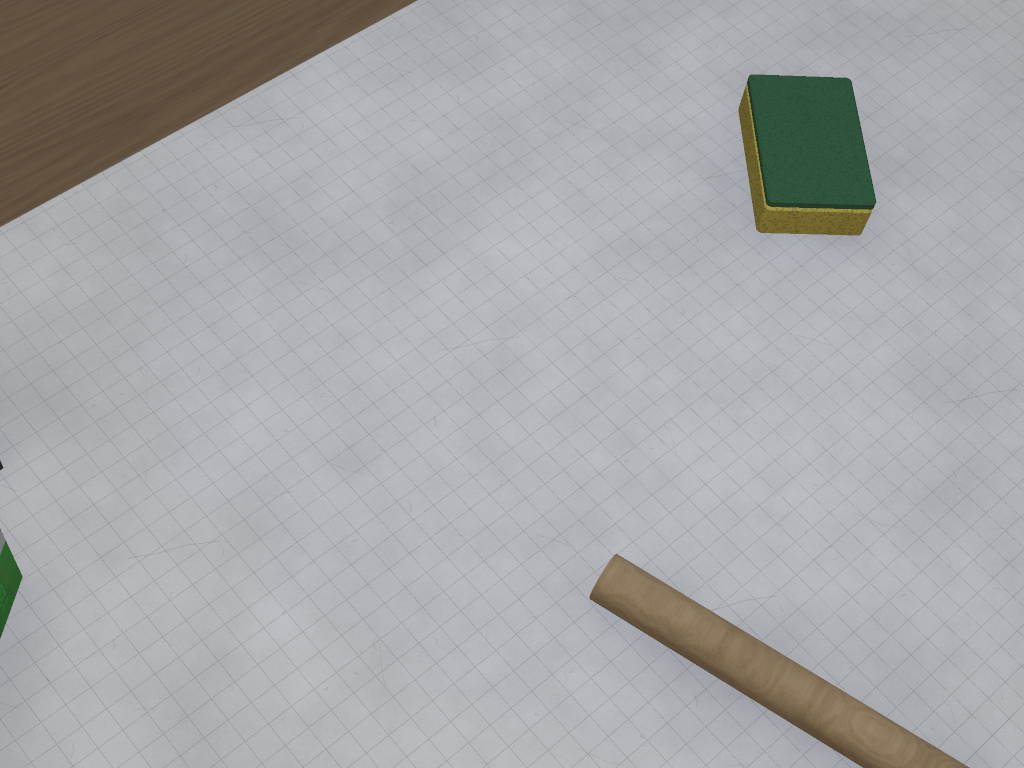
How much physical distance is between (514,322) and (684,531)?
147 mm

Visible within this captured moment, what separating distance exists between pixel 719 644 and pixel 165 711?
0.827ft

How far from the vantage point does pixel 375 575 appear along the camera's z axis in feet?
2.320

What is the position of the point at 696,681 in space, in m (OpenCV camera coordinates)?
(0.086, 0.139, 0.694)

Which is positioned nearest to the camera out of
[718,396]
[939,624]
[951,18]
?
[939,624]

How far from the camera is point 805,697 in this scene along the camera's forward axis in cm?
66.8

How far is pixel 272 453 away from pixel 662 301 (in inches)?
8.94

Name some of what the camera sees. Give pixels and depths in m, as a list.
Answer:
- sponge (805, 155): 0.830 m

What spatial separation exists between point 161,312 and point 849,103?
15.97 inches

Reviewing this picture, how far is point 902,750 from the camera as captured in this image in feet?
2.159

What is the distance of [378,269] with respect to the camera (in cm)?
80.1

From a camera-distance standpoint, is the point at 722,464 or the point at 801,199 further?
the point at 801,199

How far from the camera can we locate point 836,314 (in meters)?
0.812

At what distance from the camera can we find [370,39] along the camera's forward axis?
2.915 ft

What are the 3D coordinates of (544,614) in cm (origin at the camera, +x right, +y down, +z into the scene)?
(1.5, 11.0, 70.4)

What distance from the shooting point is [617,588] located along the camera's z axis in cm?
68.9

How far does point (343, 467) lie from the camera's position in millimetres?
736

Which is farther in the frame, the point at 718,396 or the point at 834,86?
the point at 834,86
